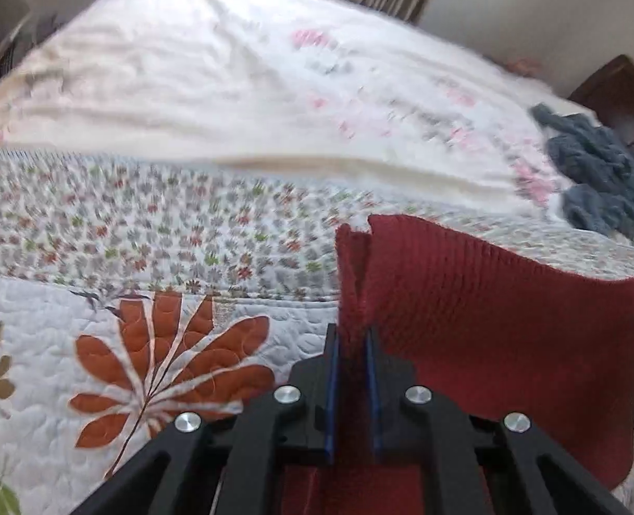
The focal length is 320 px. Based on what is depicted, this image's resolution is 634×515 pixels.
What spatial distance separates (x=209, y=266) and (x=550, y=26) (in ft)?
6.985

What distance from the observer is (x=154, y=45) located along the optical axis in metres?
0.444

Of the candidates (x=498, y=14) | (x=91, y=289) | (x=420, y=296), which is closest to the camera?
(x=420, y=296)

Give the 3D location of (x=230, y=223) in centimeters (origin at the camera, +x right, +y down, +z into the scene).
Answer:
(-8.5, -3.4, 30.7)

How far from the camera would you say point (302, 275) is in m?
0.301

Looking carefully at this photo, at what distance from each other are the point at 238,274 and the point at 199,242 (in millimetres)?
49

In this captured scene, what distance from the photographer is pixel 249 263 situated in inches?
11.41

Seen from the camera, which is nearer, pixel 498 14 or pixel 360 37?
pixel 360 37

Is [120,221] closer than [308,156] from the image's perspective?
Yes

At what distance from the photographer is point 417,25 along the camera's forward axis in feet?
4.045

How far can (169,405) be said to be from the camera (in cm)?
19.7

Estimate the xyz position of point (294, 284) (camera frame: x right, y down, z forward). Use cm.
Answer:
(-2.1, 2.4, 29.3)

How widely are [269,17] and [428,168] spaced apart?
0.565 meters

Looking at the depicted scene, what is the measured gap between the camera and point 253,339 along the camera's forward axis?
25.1cm

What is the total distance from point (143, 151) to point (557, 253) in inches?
25.77

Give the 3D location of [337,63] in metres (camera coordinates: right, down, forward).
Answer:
(0.033, -0.409, 0.588)

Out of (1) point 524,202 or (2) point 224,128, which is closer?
(2) point 224,128

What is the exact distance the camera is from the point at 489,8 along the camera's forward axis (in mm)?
1108

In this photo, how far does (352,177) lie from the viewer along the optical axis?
401 mm

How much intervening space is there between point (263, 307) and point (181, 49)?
1.654ft

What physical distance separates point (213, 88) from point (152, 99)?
0.322ft

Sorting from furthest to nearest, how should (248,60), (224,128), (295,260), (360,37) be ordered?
(360,37) > (248,60) > (224,128) > (295,260)

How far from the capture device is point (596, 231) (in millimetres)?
517
